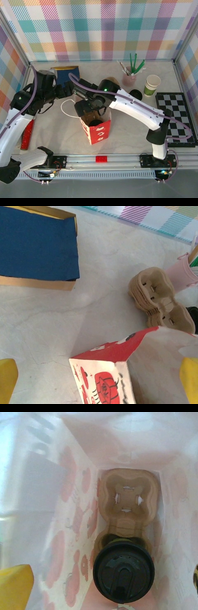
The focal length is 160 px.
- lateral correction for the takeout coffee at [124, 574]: Right.
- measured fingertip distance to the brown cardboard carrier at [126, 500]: 25.1 centimetres.
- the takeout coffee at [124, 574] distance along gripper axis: 9.0 centimetres.
